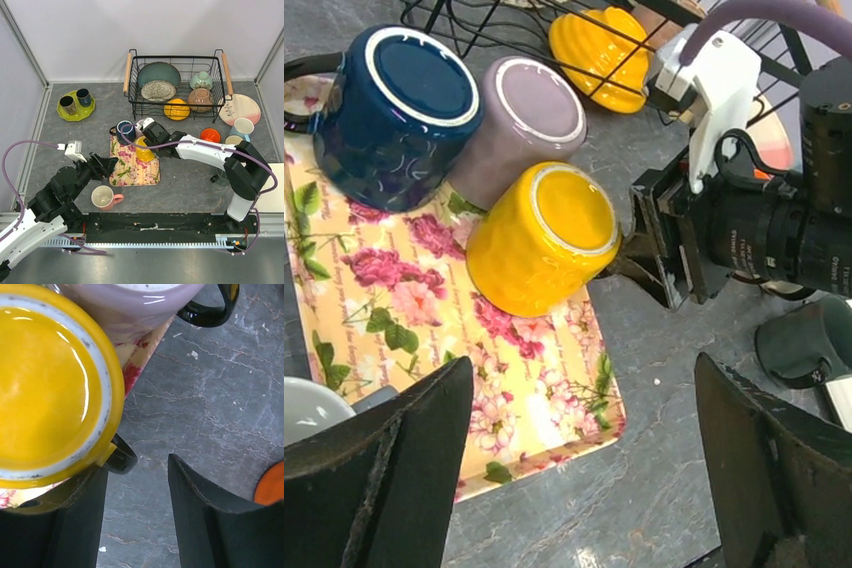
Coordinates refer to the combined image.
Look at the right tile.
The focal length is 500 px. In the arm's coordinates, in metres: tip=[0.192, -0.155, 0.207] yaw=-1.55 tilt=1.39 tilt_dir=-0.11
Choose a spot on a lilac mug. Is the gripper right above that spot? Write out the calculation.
Lilac mug: pixel (519, 127)
Where the gripper would land: (388, 463)
Offset right in the image ≈ 0.021 m
Offset up in the image ≈ 0.204 m
Image right, in the arm's axes = (cos(yaw), sin(yaw)) = (cos(-1.55), sin(-1.55)) = (0.021, -1.000)
Image up, in the arm's axes = (-sin(yaw), cos(yaw)) = (1.000, 0.021)
Move = offset right × image right + offset up × image up = 0.021 × (0.021, -1.000) + 0.204 × (1.000, 0.021) = (0.204, -0.017) m
Goal = tip + move = (0.192, -0.155) + (0.204, -0.017) = (0.396, -0.172) m
Distance to move = √(0.204² + (-0.017)²) = 0.205 m
Lined up (within 0.02 m)? 0.205 ≥ 0.02, so no
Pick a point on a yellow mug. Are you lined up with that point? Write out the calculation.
Yellow mug: pixel (542, 237)
Where the gripper would land: (388, 463)
Offset right in the image ≈ 0.044 m
Offset up in the image ≈ 0.126 m
Image right, in the arm's axes = (cos(yaw), sin(yaw)) = (cos(-1.55), sin(-1.55)) = (0.021, -1.000)
Image up, in the arm's axes = (-sin(yaw), cos(yaw)) = (1.000, 0.021)
Move = offset right × image right + offset up × image up = 0.044 × (0.021, -1.000) + 0.126 × (1.000, 0.021) = (0.127, -0.041) m
Goal = tip + move = (0.192, -0.155) + (0.127, -0.041) = (0.319, -0.196) m
Distance to move = √(0.127² + (-0.041)²) = 0.133 m
Lined up (within 0.02 m)? 0.133 ≥ 0.02, so no
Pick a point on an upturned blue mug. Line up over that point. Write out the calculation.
Upturned blue mug: pixel (391, 114)
Where the gripper would land: (388, 463)
Offset right in the image ≈ -0.055 m
Offset up in the image ≈ 0.169 m
Image right, in the arm's axes = (cos(yaw), sin(yaw)) = (cos(-1.55), sin(-1.55)) = (0.021, -1.000)
Image up, in the arm's axes = (-sin(yaw), cos(yaw)) = (1.000, 0.021)
Move = offset right × image right + offset up × image up = -0.055 × (0.021, -1.000) + 0.169 × (1.000, 0.021) = (0.168, 0.059) m
Goal = tip + move = (0.192, -0.155) + (0.168, 0.059) = (0.360, -0.096) m
Distance to move = √(0.168² + 0.059²) = 0.178 m
Lined up before moving (within 0.02 m)? 0.178 ≥ 0.02, so no
